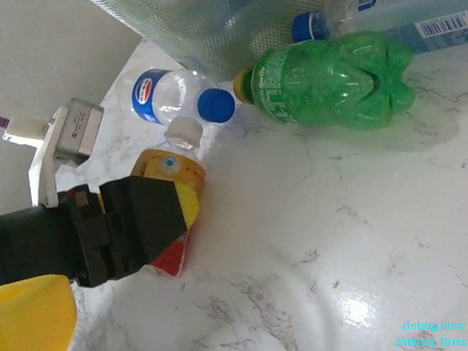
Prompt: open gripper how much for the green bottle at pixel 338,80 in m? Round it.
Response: Around 0.05 m

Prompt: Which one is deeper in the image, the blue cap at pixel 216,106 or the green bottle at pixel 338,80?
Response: The blue cap

